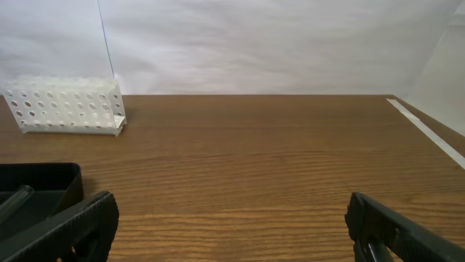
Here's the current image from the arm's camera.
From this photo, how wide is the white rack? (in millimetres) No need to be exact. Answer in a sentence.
Side to side, the width of the white rack is about 99 mm.
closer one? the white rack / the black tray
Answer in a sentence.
Of the two, the white rack and the black tray, the one nearest the camera is the black tray.
